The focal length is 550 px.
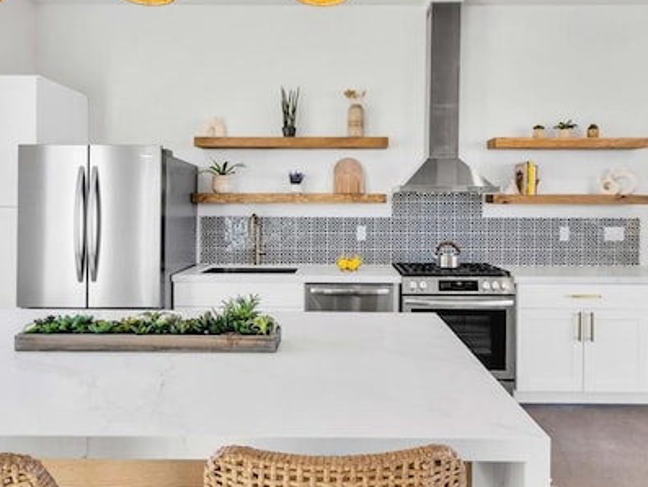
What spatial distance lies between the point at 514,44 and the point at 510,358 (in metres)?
2.39

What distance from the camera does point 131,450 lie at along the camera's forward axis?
1099 mm

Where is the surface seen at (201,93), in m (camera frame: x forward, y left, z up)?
(4.34, 0.97, 1.19)

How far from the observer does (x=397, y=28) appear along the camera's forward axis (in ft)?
14.0

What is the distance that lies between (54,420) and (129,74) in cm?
376

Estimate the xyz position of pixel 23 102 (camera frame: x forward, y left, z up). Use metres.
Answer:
(3.65, 1.98, 0.94)

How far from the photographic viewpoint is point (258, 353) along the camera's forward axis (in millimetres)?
1678

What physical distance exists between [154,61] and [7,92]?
1.12 meters

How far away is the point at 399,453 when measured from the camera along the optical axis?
89cm

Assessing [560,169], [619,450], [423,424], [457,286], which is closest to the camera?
[423,424]

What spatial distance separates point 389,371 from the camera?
59.2 inches

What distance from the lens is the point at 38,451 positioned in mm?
1107

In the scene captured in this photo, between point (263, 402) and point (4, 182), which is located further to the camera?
point (4, 182)

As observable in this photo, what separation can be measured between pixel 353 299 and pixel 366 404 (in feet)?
7.89

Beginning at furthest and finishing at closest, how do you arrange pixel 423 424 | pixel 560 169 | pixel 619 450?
pixel 560 169 → pixel 619 450 → pixel 423 424

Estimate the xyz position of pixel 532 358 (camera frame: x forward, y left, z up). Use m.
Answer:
(3.68, -1.40, -0.77)

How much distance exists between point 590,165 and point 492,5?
1462 millimetres

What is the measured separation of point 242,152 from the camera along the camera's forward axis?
4361 millimetres

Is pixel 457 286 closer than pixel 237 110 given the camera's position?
Yes

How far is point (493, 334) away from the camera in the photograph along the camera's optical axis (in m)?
3.65

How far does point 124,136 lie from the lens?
4.35 m

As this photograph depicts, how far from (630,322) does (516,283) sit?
0.81 m

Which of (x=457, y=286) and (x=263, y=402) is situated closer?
(x=263, y=402)
